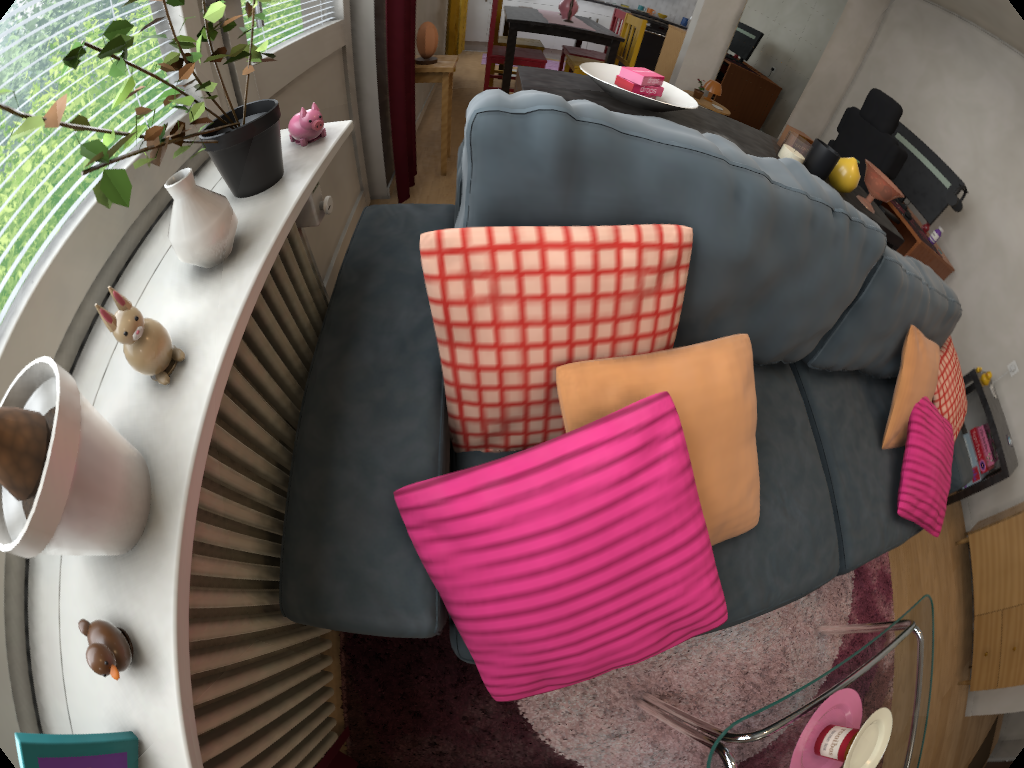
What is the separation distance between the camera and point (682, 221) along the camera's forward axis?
455mm

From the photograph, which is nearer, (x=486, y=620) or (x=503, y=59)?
(x=486, y=620)

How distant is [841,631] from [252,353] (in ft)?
5.790

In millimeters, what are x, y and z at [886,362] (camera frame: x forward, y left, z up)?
(734, -1118, 64)

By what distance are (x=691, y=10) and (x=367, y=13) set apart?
5070 millimetres

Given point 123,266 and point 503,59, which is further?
point 503,59

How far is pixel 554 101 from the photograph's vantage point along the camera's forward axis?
36.7 centimetres

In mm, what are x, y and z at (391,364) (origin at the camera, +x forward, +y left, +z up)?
(572, 189, 31)

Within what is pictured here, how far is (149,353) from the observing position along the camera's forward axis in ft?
0.732

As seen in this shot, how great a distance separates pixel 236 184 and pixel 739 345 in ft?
2.552

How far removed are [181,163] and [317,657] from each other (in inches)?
38.59

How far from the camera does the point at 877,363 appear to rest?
0.738 meters

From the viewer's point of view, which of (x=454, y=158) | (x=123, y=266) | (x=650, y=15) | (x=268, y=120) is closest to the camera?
(x=268, y=120)

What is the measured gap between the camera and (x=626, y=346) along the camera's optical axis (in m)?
0.501

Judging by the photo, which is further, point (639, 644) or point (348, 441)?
point (348, 441)

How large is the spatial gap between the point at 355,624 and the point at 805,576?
0.826 meters

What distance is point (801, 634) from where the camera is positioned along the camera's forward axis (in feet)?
2.729

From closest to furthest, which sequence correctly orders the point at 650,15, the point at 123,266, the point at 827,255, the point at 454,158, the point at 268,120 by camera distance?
the point at 268,120, the point at 123,266, the point at 827,255, the point at 454,158, the point at 650,15

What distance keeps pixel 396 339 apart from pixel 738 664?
1.308 meters

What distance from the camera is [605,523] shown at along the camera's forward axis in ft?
1.308

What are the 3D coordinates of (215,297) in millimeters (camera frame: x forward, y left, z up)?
(304, 310, 91)

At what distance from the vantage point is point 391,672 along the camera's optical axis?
73.3cm

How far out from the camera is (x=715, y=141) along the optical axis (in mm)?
451
